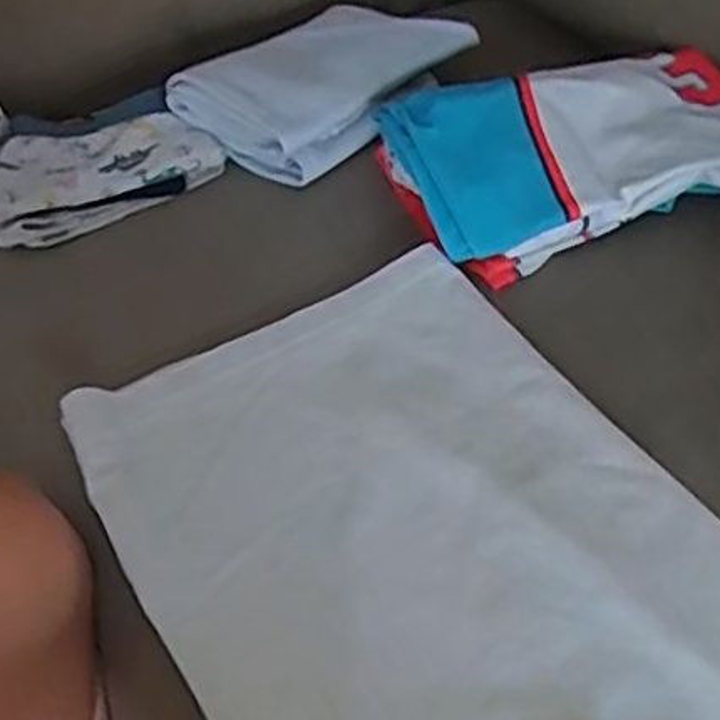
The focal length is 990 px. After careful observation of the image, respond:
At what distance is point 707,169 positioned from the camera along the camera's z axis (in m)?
0.615

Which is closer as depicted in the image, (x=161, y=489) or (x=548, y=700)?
(x=548, y=700)

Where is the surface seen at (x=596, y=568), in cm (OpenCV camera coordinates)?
(11.1, 9.8, 46.2)

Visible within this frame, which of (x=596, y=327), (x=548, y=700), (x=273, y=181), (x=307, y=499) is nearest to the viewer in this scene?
(x=548, y=700)

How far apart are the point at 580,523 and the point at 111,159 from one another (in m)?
0.387

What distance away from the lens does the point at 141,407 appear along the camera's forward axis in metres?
0.545

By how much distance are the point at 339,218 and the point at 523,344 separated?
19.9 centimetres

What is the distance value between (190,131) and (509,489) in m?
0.347

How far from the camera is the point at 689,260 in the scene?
61.1 cm

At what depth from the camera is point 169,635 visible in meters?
0.456

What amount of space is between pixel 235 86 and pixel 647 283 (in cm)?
31.2

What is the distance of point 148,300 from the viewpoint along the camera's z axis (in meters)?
0.699

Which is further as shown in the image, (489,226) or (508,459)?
(489,226)

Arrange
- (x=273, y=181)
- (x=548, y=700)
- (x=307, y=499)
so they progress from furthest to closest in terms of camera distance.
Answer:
(x=273, y=181) > (x=307, y=499) > (x=548, y=700)

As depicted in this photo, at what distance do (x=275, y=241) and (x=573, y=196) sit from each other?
215 mm

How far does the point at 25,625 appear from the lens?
0.426 m

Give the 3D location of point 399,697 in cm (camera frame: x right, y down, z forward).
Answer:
(1.7, 14.5, 42.8)

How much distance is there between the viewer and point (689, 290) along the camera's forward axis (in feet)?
1.938

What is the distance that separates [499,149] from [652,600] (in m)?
0.296

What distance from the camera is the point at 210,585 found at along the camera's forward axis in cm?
47.0

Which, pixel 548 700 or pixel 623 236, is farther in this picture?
pixel 623 236

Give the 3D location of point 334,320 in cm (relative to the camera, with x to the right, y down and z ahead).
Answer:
(-1.5, -2.3, 58.5)

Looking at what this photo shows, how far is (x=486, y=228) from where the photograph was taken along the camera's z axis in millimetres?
603
